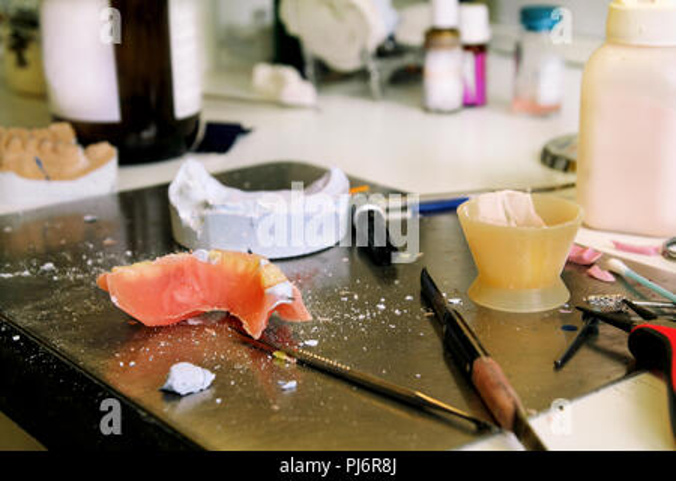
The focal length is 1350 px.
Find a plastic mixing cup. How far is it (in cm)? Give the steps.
Position in the image: (522, 256)
Edge pixels: (472, 299), (580, 208)
Apparent size = sqrt((580 - 472)^2 + (299 - 208)^2) = 141 px
Physical size: about 6.2 cm
Distance from the camera = focal length * physical size / apparent size = 1350 * 6.2 / 141 = 59.4 cm
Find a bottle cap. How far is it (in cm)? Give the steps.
Position in the image: (540, 17)
Edge pixels: (522, 18), (561, 15)
Apparent size = sqrt((561 - 522)^2 + (18 - 15)^2) = 39 px
Physical size: about 2.7 cm
Distance from the camera = focal length * physical size / apparent size = 1350 * 2.7 / 39 = 93.5 cm
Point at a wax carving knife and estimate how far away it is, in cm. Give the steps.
Position in the image: (362, 381)
Edge pixels: (230, 326), (491, 426)
Apparent size = sqrt((491 - 230)^2 + (426 - 326)^2) = 280 px
Physical size: about 10.9 cm
Distance from the camera = focal length * physical size / apparent size = 1350 * 10.9 / 280 = 52.6 cm
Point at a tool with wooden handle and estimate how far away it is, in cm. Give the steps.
Position in the image: (481, 369)
Edge pixels: (421, 274), (535, 450)
Apparent size = sqrt((535 - 421)^2 + (450 - 274)^2) = 210 px
Physical size: about 8.1 cm
Distance from the camera = focal length * physical size / apparent size = 1350 * 8.1 / 210 = 52.1 cm
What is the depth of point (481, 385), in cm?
51.9
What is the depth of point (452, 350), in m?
0.553
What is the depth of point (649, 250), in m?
0.664
